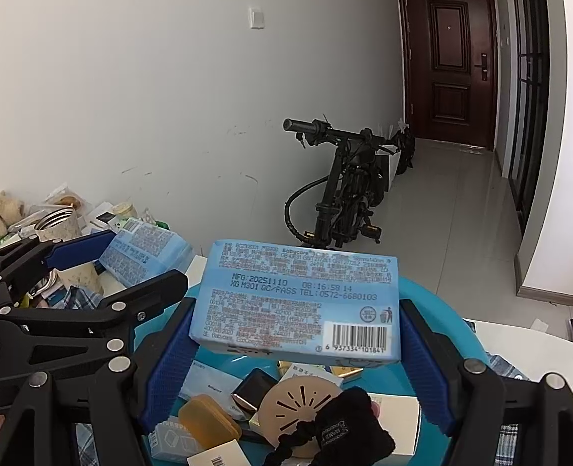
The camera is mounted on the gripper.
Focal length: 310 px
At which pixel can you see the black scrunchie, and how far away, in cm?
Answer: (335, 438), 18.1cm
